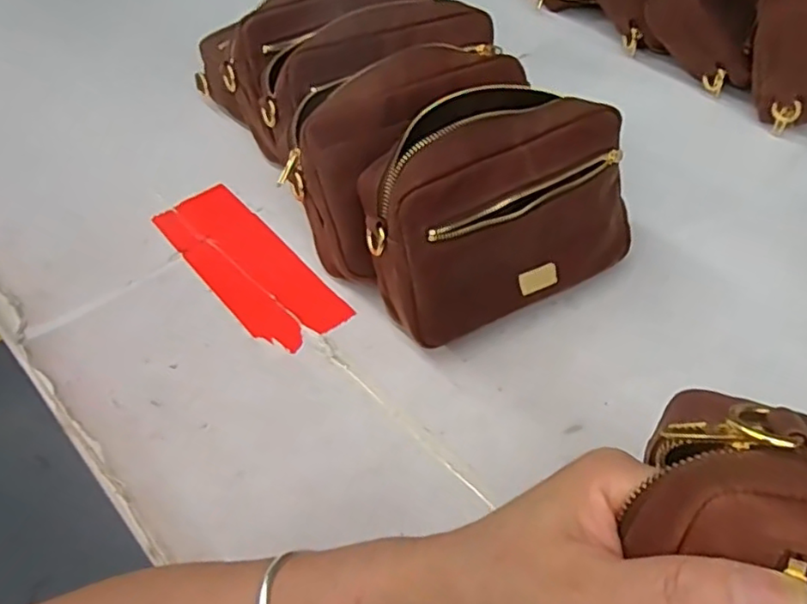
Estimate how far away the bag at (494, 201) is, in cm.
42.3
